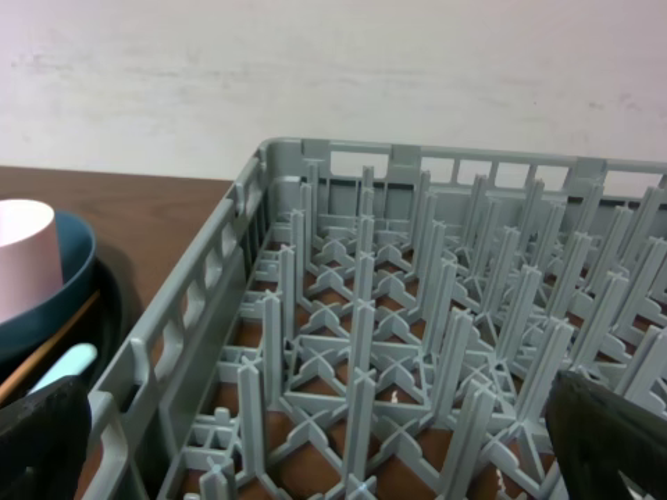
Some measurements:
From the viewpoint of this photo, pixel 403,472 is 10.1 inches away.
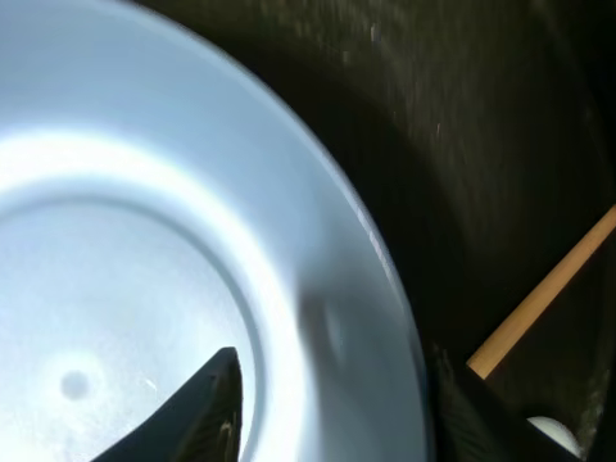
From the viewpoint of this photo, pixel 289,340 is 4.8 inches away.
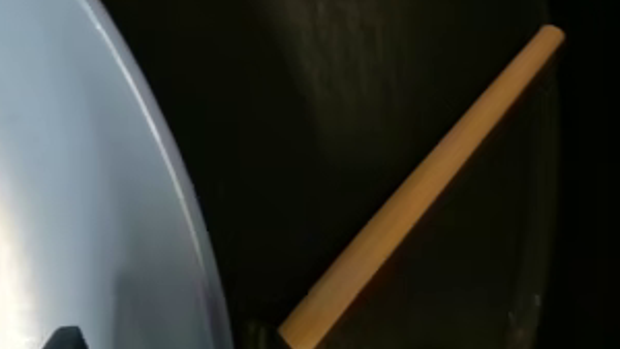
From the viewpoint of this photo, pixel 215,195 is 4.8 inches away.
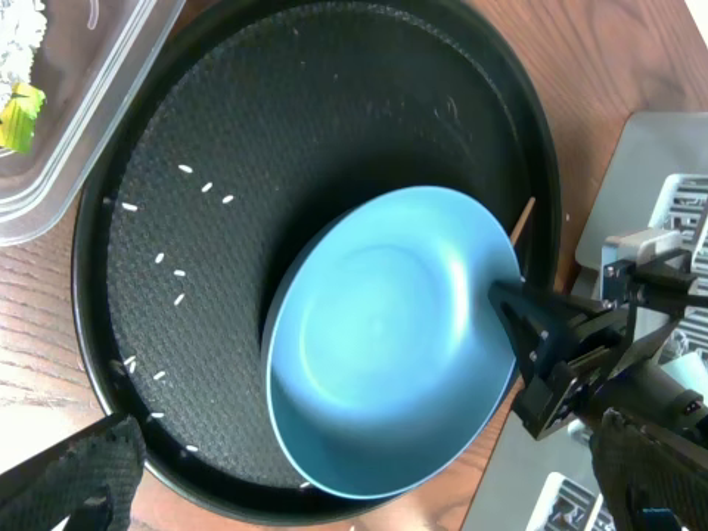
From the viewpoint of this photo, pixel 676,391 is 10.3 inches away.
